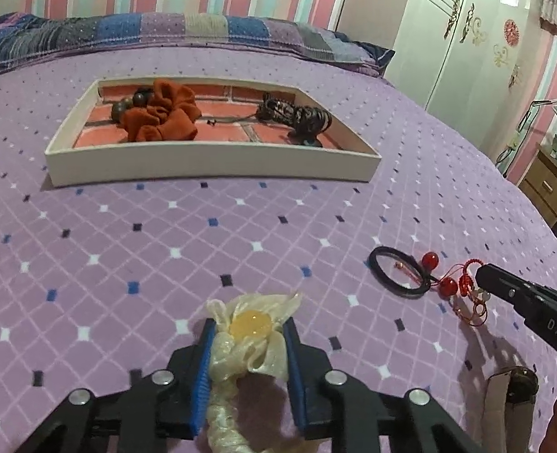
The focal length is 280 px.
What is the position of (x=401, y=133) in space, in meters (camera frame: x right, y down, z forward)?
(0.257, -0.193, 0.519)

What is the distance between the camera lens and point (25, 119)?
0.266 meters

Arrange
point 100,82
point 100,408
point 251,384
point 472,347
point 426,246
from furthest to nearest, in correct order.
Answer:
point 100,82 > point 426,246 > point 472,347 > point 251,384 > point 100,408

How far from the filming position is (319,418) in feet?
0.205

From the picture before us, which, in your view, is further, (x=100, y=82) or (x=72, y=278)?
(x=100, y=82)

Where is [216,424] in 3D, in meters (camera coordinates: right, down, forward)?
(-0.023, 0.078, 0.088)

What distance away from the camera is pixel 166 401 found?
0.063m

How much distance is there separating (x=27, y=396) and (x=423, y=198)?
1.341ft

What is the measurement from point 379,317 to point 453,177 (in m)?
0.391

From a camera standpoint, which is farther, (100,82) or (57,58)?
(57,58)

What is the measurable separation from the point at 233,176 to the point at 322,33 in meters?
1.397

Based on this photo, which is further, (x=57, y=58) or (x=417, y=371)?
(x=57, y=58)

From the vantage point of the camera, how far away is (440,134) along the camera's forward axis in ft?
2.208

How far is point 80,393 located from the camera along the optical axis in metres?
0.054

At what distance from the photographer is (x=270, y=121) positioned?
0.367 metres

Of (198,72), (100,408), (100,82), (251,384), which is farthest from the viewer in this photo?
(198,72)

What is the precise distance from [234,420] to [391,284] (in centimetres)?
13.8

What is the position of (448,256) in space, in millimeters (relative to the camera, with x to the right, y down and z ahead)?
(171, 25, 242)

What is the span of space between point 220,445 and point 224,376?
0.096 ft

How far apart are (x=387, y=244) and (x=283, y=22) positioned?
1.241 metres

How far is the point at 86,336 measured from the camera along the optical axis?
4.22 inches

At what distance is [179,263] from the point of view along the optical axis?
0.515ft

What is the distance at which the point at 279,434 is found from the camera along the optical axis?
9.9 centimetres
